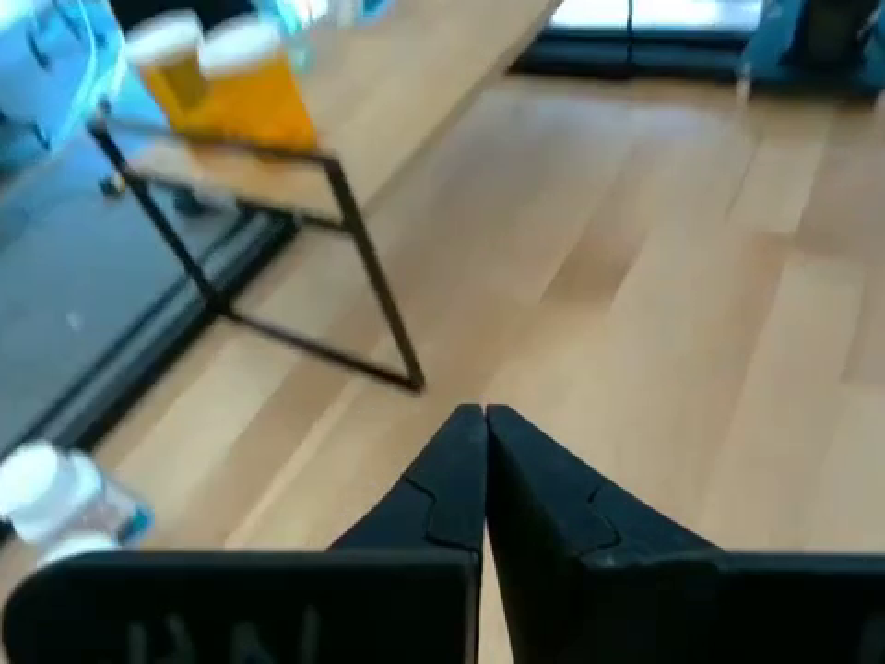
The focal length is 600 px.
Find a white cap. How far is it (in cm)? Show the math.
Pixel: (242, 43)
Opposite edges: (200, 57), (279, 30)
Span in pixels = sqrt((279 - 200)^2 + (57 - 30)^2) = 83 px
True span: about 4.3 cm
Distance = focal length * true span / span in pixels = 600 * 4.3 / 83 = 31.1 cm
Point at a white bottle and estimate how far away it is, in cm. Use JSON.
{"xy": [70, 509], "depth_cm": 33.0}
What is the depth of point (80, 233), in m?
2.370
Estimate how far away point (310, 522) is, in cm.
35.8
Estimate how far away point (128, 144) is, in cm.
38.3
